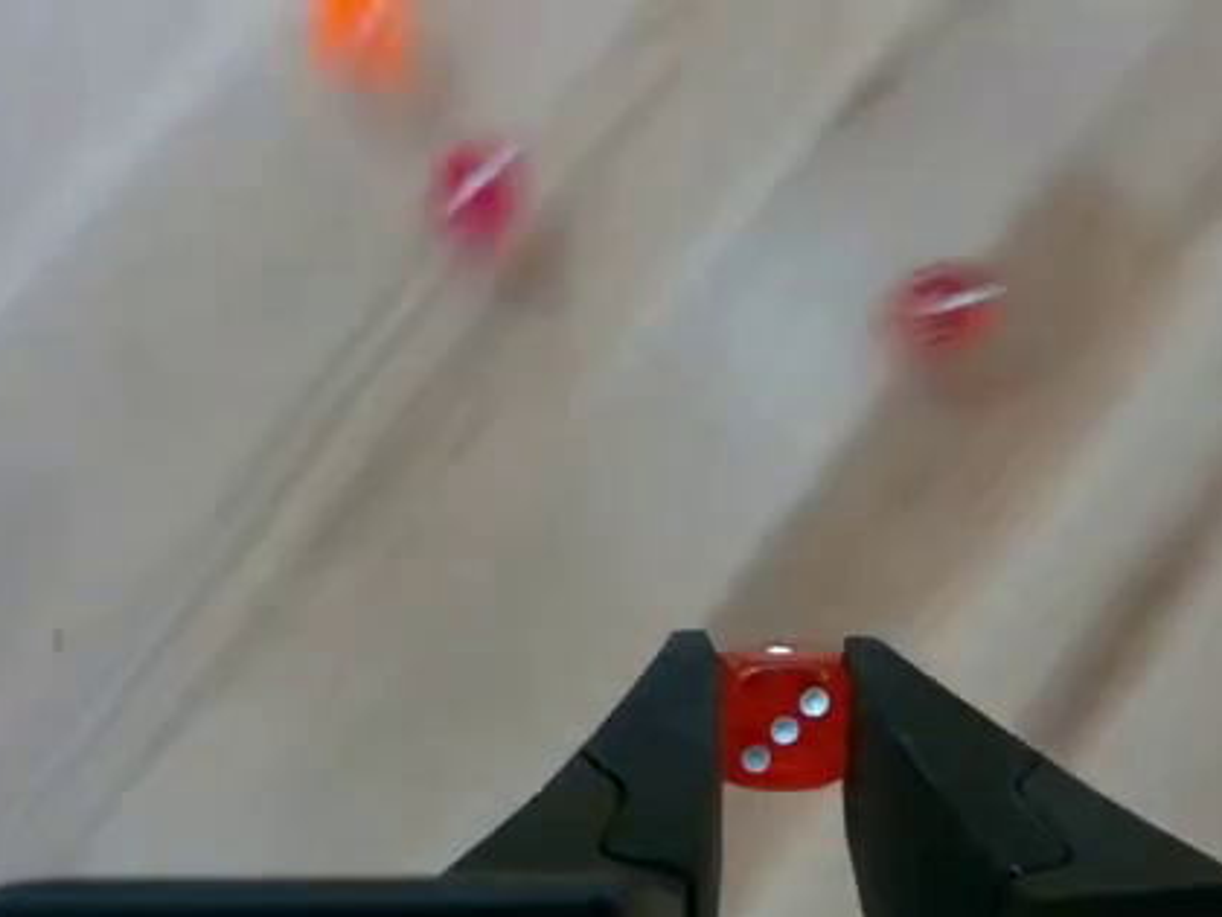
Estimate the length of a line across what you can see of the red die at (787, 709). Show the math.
Actual size ≈ 1.5 cm
Edge pixels: (787, 647), (787, 790)
Apparent size = 790 − 647 = 143 px
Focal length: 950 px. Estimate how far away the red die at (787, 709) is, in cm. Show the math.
Depth = focal length × actual size / apparent size = 950 × 1.5 / 143 = 10.0 cm
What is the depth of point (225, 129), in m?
0.17
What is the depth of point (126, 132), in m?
0.16
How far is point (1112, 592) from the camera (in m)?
0.21
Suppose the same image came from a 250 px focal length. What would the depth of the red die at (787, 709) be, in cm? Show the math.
Depth = focal length × actual size / apparent size = 250 × 1.5 / 143 = 2.6 cm
